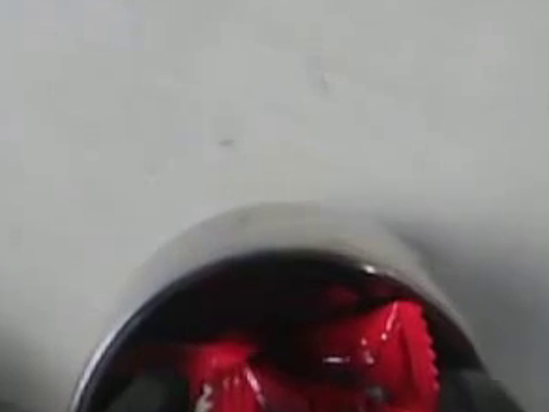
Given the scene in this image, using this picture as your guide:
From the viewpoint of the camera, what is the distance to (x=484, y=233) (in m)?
0.21

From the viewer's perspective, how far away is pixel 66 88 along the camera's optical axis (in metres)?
0.21

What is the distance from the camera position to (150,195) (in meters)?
0.21

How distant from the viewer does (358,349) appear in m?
0.14

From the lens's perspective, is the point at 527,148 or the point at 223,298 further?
the point at 527,148

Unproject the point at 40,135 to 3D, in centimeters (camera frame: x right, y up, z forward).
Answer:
(-5.3, 1.6, 21.2)

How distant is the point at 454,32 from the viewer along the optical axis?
0.21 metres

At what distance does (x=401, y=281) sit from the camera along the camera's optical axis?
0.14 metres

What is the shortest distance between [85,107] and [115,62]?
0.040 ft

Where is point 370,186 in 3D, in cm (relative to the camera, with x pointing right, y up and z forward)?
(2.2, 0.5, 21.3)

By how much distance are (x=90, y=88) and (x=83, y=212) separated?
0.092 ft

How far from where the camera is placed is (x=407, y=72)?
0.693ft

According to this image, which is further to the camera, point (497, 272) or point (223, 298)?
point (497, 272)

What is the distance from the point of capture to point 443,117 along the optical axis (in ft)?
0.69

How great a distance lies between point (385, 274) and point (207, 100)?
8.4 centimetres

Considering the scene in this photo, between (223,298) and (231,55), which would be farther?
(231,55)

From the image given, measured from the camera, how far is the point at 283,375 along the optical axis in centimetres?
13.4

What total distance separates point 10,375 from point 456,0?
0.437 ft

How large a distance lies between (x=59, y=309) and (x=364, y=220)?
0.07 m

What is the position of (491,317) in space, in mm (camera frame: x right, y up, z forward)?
(51, -26, 215)

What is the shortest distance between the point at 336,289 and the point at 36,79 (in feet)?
0.33
